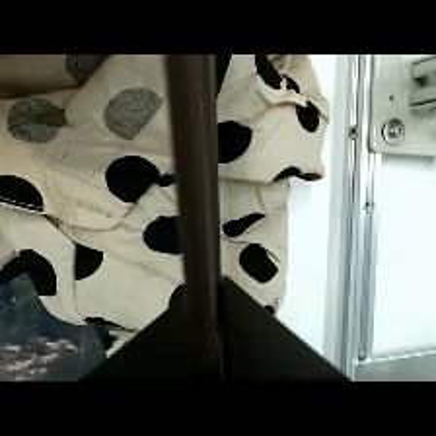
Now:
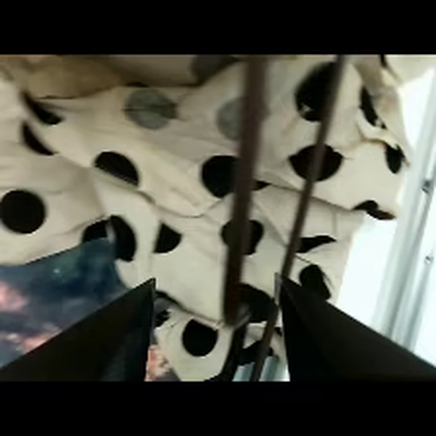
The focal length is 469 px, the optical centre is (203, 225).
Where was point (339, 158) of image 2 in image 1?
[249, 132]
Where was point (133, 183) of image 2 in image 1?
[35, 209]
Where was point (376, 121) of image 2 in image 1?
[281, 83]
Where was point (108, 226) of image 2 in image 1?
[23, 262]
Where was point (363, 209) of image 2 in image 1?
[287, 176]
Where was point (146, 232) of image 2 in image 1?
[63, 259]
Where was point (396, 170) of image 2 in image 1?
[315, 127]
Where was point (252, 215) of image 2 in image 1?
[173, 211]
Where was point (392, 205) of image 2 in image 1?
[315, 165]
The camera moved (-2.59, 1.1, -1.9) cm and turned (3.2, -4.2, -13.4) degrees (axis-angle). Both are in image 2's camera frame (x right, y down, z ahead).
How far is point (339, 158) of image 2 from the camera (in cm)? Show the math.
Same point in image 1: (249, 132)
Lens distortion: small
With the camera's turn undone = (249, 132) rotated by (-3.2, 4.2, 13.4) degrees = (301, 175)
Parallax in x = 301 - 339 = -38 px
Pixels from centre = 301 - 203 = 98 px
Depth = (focal length * move right - pixels from centre * move ahead) / parallax = (469 * (-2.59) - 98 * (-1.9)) / (-38) = (-1214.71 - (-186.2)) / (-38) = -1028.51 / (-38) = 27.1 cm
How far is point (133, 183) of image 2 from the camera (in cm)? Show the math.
Same point in image 1: (35, 209)
Lens distortion: small
With the camera's turn undone = (35, 209) rotated by (-3.2, 4.2, 13.4) degrees = (78, 201)
Parallax in x = 78 - 133 = -55 px
Pixels from centre = 78 - 203 = -125 px
Depth = (focal length * move right - pixels from centre * move ahead) / parallax = (469 * (-2.59) - (-125) * (-1.9)) / (-55) = (-1214.71 - 237.5) / (-55) = -1452.21 / (-55) = 26.4 cm
